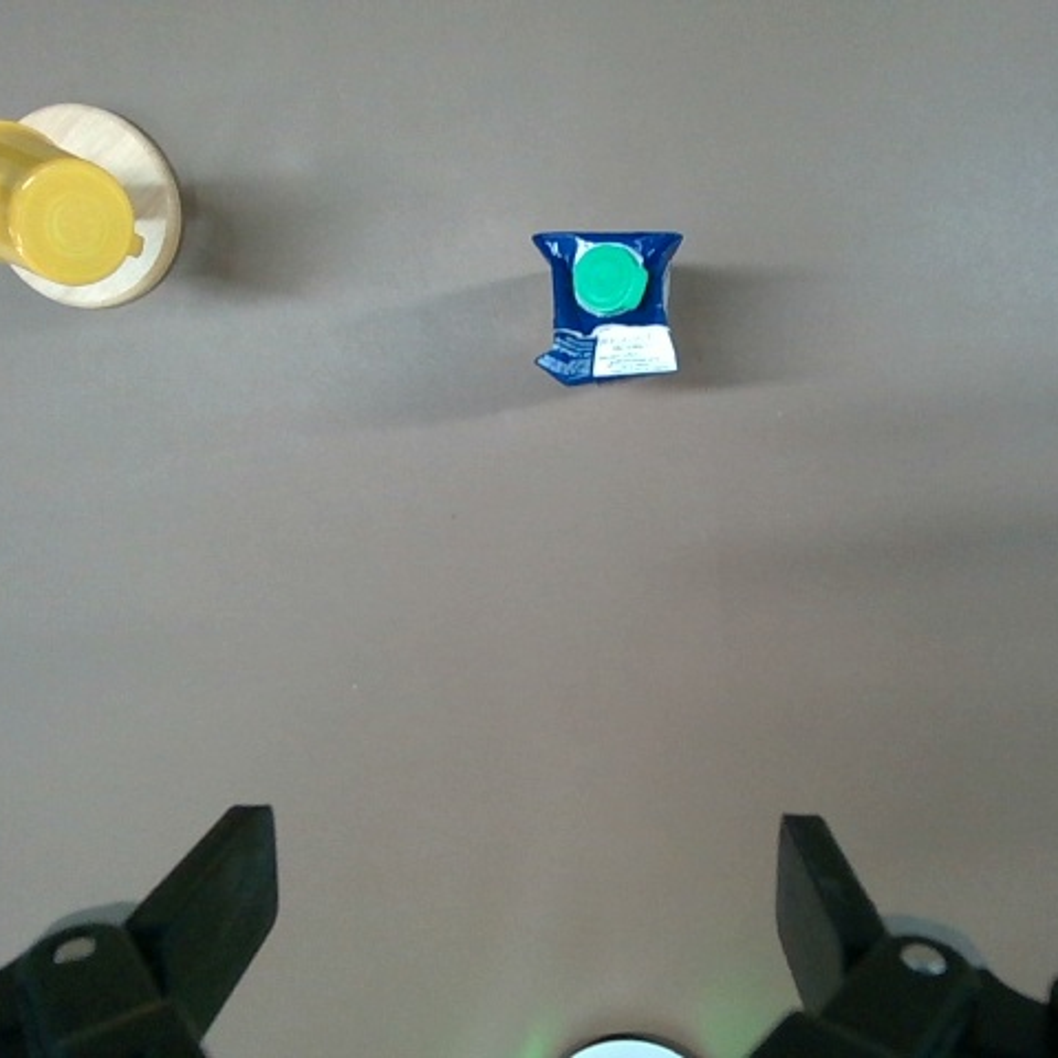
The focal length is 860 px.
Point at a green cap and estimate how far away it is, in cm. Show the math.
Position in the image: (611, 276)
Edge pixels: (610, 243), (610, 316)
Apparent span = 316 − 243 = 73 px
Real span ≈ 3.3 cm
Depth = focal length × real span / apparent span = 860 × 3.3 / 73 = 38.9 cm
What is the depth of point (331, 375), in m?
0.606
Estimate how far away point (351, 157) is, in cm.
57.3
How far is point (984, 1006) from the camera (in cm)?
10.0
